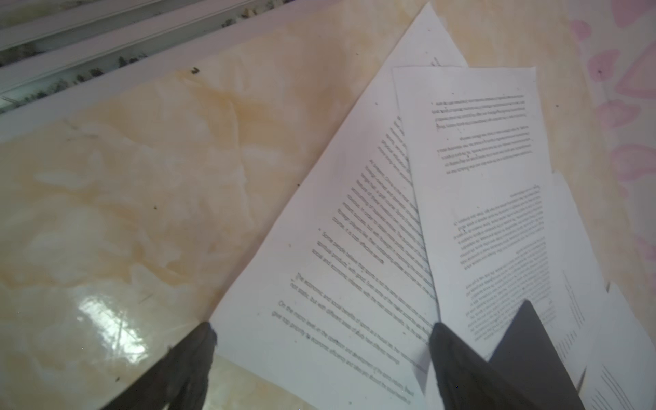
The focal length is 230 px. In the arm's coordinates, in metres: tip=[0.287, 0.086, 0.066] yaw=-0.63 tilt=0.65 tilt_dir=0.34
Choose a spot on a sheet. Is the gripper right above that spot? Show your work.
Sheet: pixel (324, 318)
Going straight down, the gripper lands at: (281, 294)
Gap right in the picture ≈ 0.031 m
Gap up in the picture ≈ -0.018 m
Picture right, in the arm's axes = (cos(yaw), sin(yaw)) = (cos(-0.63), sin(-0.63)) = (0.808, -0.589)
Picture up, in the arm's axes = (-sin(yaw), cos(yaw)) = (0.589, 0.808)
Move = gap right * picture right + gap up * picture up = 0.031 * (0.808, -0.589) + (-0.018) * (0.589, 0.808) = (0.014, -0.033) m
Target = tip + move = (0.287, 0.086) + (0.014, -0.033) = (0.301, 0.053) m
Distance to move = sqrt(0.014^2 + (-0.033)^2) = 0.036 m
Lined up (within 0.02 m)? 0.036 >= 0.02, so no
